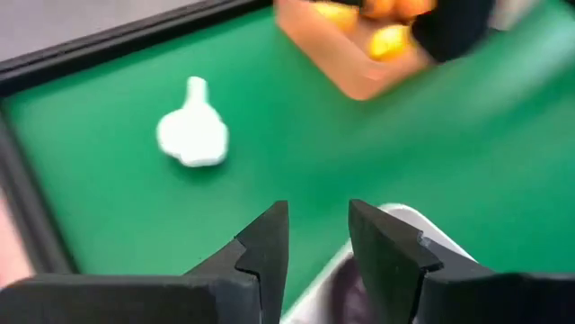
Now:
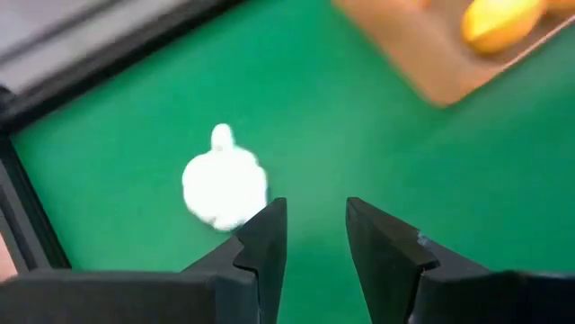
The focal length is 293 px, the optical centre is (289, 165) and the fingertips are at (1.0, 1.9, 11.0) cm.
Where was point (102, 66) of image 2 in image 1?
[95, 51]
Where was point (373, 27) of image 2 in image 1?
[309, 49]
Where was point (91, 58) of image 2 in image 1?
[86, 44]
